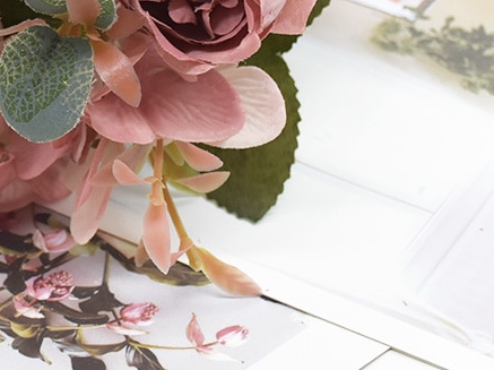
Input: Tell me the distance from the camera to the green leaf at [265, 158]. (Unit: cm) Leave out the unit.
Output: 52.9
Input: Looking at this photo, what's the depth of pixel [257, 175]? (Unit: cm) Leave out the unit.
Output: 53.0
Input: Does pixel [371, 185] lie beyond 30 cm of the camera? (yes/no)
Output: Yes
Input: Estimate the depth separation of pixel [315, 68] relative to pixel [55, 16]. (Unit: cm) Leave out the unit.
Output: 10.5
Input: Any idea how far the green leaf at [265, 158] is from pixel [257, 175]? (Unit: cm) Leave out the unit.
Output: 0.5
